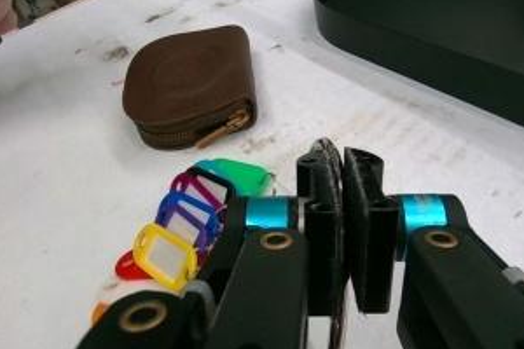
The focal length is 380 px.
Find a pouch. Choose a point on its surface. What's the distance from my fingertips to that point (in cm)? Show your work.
Where the fingertips would meet: at (335, 224), depth ≈ 11.2 cm
Pouch: at (189, 88), depth ≈ 23.9 cm
Forward = object depth - fingertip depth = 23.9 - 11.2 = 12.7 cm
Right of the fingertips ≈ -8.2 cm
Down from the fingertips ≈ -7.8 cm
Total distance = √(forward² + right² + down²) = √(12.7² + (-8.2)² + (-7.8)²) = 17.0 cm
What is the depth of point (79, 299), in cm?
18.4
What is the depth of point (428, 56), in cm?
22.7
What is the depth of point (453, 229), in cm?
7.8
